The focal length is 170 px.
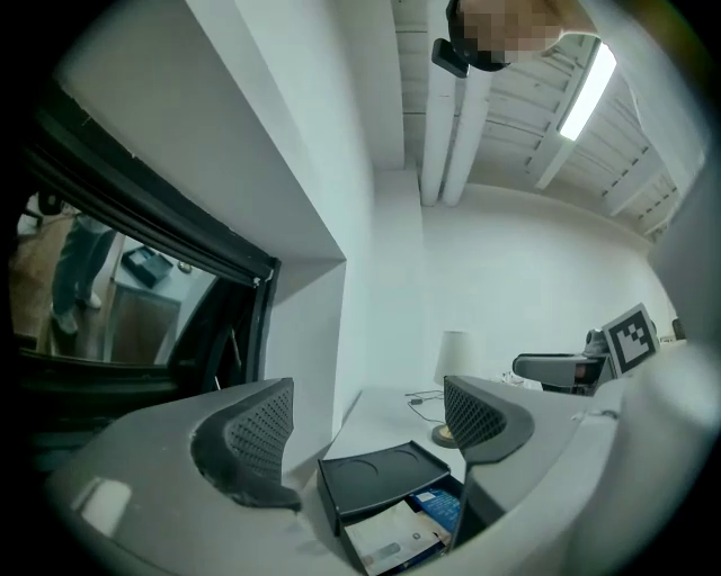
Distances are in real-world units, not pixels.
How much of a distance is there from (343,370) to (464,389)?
558 millimetres

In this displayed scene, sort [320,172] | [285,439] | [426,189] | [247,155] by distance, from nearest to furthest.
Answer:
[285,439] < [247,155] < [320,172] < [426,189]

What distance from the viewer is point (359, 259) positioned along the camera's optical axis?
0.787m

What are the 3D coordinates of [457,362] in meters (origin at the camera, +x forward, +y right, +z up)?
(0.439, 0.281, -0.219)

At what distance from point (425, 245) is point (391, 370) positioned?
3.287 ft

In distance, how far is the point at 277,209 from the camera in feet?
1.102

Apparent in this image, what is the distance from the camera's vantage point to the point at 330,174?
40.1 centimetres

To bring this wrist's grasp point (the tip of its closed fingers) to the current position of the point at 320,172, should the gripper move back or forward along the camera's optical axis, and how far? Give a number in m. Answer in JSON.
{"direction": "forward", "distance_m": 0.231}

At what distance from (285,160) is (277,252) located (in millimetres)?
393

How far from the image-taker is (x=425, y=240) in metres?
1.360

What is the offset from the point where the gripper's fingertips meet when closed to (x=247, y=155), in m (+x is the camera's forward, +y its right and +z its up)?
(0.087, -0.190, 0.264)

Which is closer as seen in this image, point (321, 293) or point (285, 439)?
point (285, 439)

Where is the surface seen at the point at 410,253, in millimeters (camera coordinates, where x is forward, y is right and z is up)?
(1182, 345, 252)

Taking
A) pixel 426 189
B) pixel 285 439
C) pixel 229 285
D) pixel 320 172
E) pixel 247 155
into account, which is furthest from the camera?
pixel 426 189

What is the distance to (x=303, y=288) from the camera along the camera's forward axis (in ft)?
1.917

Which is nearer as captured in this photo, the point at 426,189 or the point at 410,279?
the point at 410,279

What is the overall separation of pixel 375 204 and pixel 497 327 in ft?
4.511

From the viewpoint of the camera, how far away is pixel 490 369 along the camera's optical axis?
0.999 m

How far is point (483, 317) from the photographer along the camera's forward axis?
3.653 feet

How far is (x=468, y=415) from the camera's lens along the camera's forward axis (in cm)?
6.0

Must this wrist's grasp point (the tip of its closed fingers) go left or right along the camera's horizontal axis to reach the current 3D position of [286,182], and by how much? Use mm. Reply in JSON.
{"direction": "left", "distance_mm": 144}

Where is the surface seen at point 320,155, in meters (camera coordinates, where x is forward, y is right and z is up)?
(0.329, -0.097, 0.309)

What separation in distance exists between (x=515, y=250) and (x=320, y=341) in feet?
5.683

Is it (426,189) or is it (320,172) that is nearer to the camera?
(320,172)

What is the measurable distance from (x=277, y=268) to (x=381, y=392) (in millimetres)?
856

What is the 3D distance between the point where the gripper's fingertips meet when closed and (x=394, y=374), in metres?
1.024

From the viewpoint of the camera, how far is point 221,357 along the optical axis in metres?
0.497
